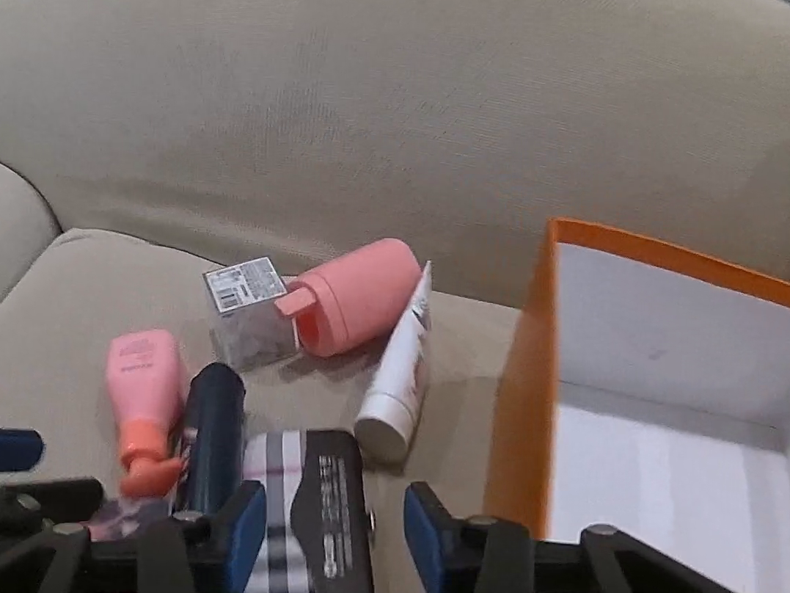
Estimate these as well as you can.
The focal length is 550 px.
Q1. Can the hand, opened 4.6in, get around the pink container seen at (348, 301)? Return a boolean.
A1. true

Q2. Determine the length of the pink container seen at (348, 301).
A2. 3.1in

